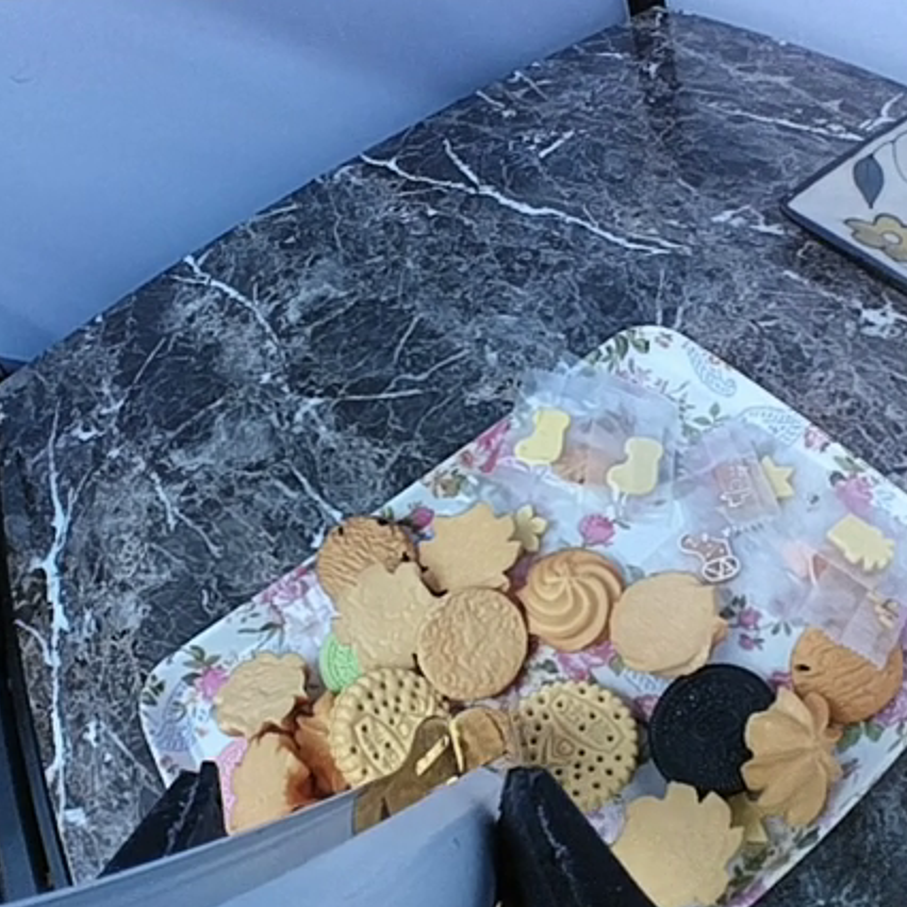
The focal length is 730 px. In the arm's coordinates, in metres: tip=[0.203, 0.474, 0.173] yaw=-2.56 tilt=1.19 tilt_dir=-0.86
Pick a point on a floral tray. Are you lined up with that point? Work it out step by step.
Floral tray: at (286, 618)
Where the gripper would land, going straight down: (529, 874)
Gap right in the image ≈ -0.093 m
Gap up in the image ≈ 0.111 m
Image right, in the arm's axes = (cos(yaw), sin(yaw)) = (cos(-2.56), sin(-2.56)) = (-0.836, -0.549)
Image up, in the arm's axes = (-sin(yaw), cos(yaw)) = (0.549, -0.836)
Move = gap right × image right + gap up × image up = -0.093 × (-0.836, -0.549) + 0.111 × (0.549, -0.836) = (0.139, -0.042) m
New position = tip + move = (0.203, 0.474) + (0.139, -0.042) = (0.342, 0.432) m
Length of the move = √(0.139² + (-0.042)²) = 0.145 m
Lined up (within 0.02 m)? 0.145 ≥ 0.02, so no
